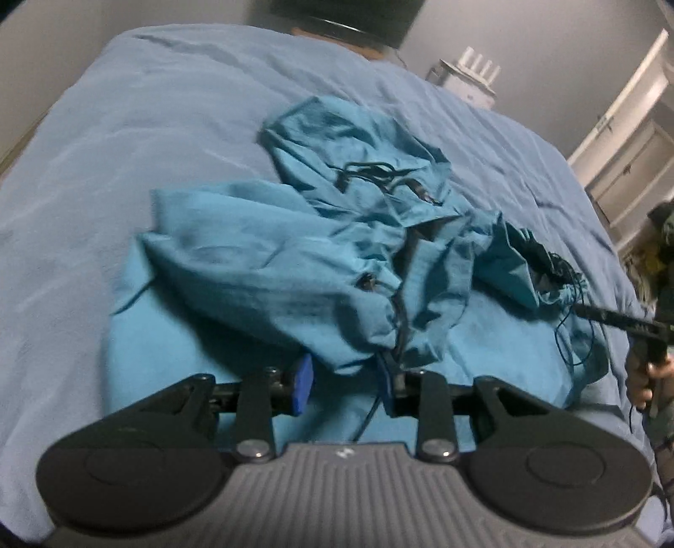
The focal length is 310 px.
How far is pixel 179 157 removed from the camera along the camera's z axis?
1.132 ft

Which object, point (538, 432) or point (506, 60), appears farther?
point (506, 60)

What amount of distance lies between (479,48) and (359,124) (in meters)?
1.865

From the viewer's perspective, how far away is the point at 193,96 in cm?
43.7

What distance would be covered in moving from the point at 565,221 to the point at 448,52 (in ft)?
5.071

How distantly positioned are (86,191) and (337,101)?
406 millimetres

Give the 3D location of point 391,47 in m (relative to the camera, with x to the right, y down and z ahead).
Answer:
(0.295, -1.440, 1.563)

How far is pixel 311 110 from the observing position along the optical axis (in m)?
0.451

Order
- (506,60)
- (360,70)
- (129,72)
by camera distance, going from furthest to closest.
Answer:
(506,60)
(360,70)
(129,72)

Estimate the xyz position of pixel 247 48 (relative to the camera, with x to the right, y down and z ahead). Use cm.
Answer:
(-24.5, -59.1, 62.3)

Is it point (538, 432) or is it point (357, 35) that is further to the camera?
point (357, 35)

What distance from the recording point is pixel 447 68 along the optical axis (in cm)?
158.4

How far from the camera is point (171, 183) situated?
314 millimetres

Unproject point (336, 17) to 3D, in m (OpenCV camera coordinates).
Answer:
(-0.040, -1.439, 1.294)

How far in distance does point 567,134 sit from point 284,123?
9.259 ft

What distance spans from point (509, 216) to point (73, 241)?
738 millimetres

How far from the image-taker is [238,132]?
1.411 feet

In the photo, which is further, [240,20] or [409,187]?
[240,20]

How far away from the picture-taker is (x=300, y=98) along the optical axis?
551 mm

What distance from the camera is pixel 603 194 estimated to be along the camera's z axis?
3.512 metres

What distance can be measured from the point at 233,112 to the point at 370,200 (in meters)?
0.277

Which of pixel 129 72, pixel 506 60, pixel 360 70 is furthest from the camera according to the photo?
pixel 506 60

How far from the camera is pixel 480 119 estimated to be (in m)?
0.947
